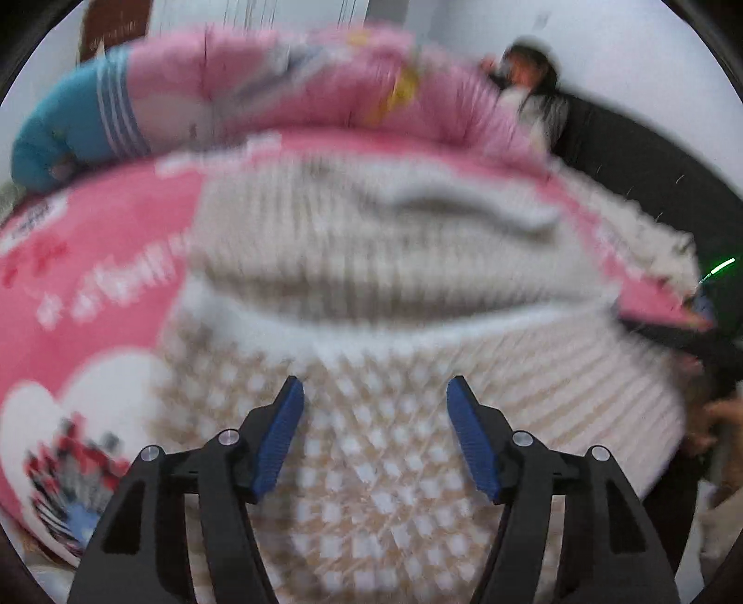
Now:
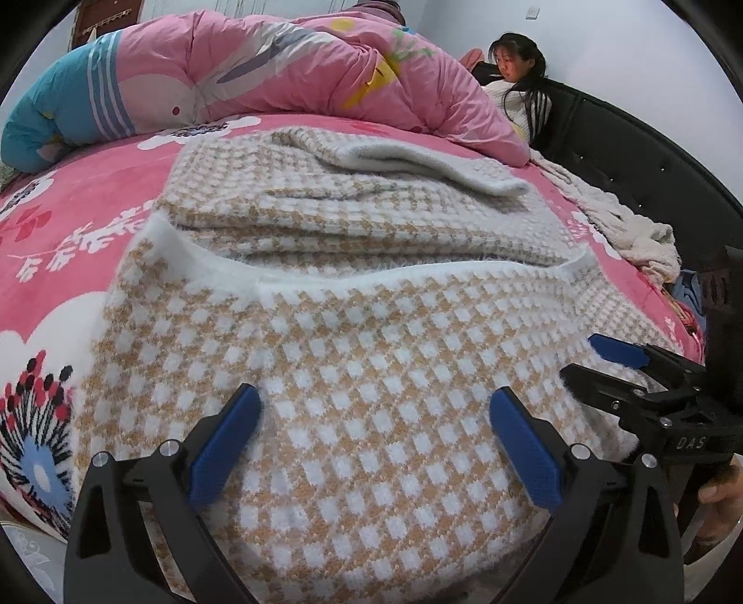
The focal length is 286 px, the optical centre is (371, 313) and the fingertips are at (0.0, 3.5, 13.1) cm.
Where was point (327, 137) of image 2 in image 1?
[362, 178]
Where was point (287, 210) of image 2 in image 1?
[336, 271]
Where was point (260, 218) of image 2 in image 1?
[309, 277]
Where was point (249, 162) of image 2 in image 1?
[285, 206]
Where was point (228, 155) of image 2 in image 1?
[261, 196]
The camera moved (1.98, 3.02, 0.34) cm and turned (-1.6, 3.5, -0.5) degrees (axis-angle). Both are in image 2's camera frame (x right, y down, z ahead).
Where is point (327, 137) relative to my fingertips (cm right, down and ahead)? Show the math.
Match in image 1: (362, 178)
Lens distortion: too large to triangulate
Depth ≈ 23.9 cm
Right of the camera ≈ -4.3 cm
Down from the camera ≈ -17.2 cm
From the fingertips = (right, down, depth) − fingertips = (-4.3, -17.2, 23.9) − (0.0, 3.5, 13.1) = (-4.3, -20.7, 10.8) cm
Would closing now pinch that exact spot? no
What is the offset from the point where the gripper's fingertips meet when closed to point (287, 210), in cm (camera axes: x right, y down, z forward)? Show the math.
Match in image 1: (336, 271)
Lens distortion: too large to triangulate
Depth ≈ 15.4 cm
Right of the camera ≈ -4.9 cm
Down from the camera ≈ -6.0 cm
From the fingertips = (right, down, depth) − fingertips = (-4.9, -6.0, 15.4) − (0.0, 3.5, 13.1) = (-4.9, -9.5, 2.3) cm
Would closing now pinch that exact spot? no
